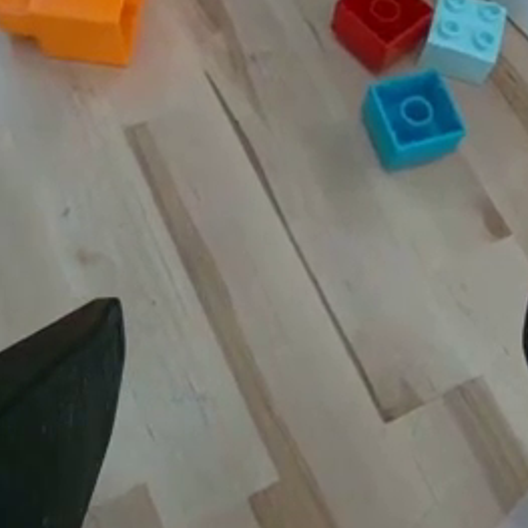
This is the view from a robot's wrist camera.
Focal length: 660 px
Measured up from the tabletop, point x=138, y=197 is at 0 centimetres.
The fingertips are 14 centimetres off the tabletop.
